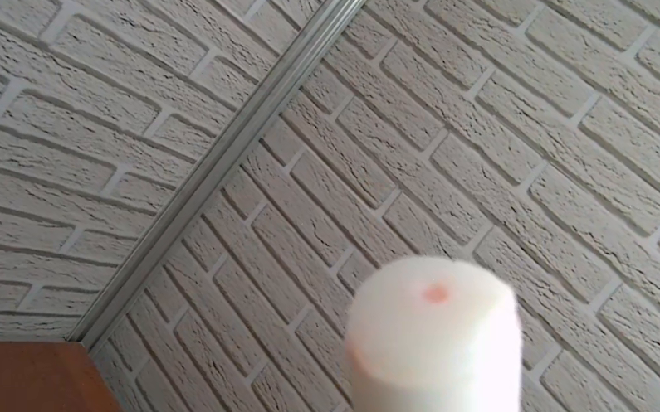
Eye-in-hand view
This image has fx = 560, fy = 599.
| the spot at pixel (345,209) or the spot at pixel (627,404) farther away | the spot at pixel (345,209) |
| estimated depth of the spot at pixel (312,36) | 77.5cm |
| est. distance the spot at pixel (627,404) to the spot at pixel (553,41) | 38.5cm |
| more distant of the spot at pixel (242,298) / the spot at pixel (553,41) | the spot at pixel (242,298) |
